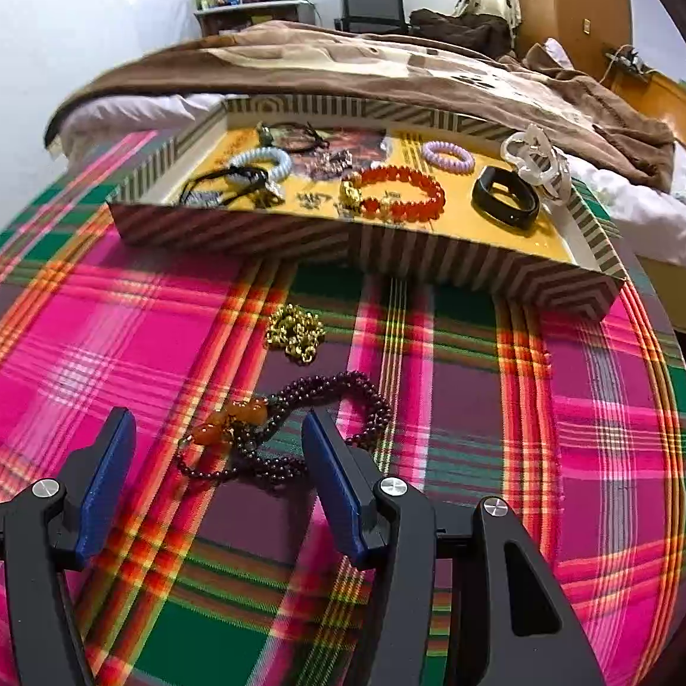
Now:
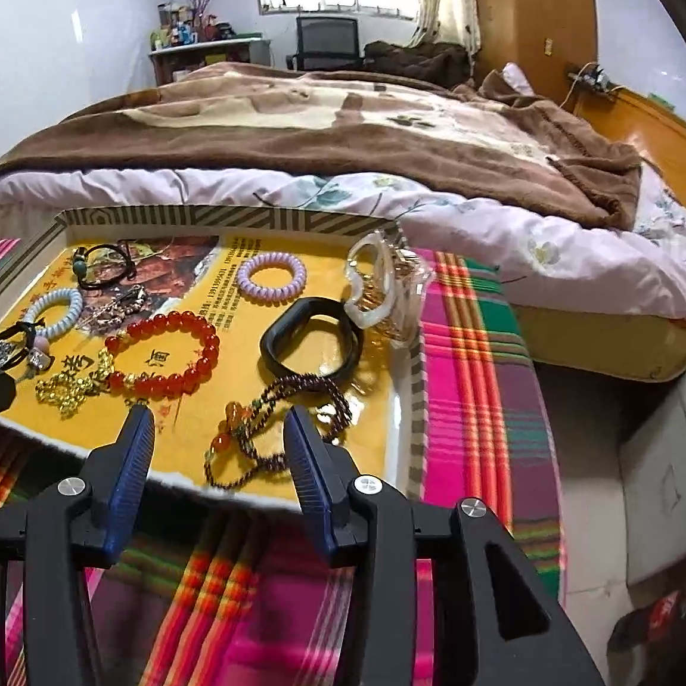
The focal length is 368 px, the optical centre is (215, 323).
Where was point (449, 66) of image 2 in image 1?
[491, 37]
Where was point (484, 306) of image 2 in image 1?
[588, 202]
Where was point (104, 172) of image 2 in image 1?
[206, 96]
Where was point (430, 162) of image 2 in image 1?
[499, 114]
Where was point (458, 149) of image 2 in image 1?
[519, 107]
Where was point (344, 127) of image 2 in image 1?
[420, 78]
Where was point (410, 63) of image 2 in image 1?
[454, 32]
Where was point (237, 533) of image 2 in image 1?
[518, 312]
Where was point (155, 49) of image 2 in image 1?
[201, 9]
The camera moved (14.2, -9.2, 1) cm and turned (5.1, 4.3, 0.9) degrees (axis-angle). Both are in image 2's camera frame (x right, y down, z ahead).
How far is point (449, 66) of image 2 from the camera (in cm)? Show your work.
Match in image 1: (491, 37)
Lens distortion: too large to triangulate
Depth ≈ 146.5 cm
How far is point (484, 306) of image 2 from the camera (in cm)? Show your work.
Match in image 1: (588, 202)
Lens distortion: too large to triangulate
Depth ≈ 22.7 cm
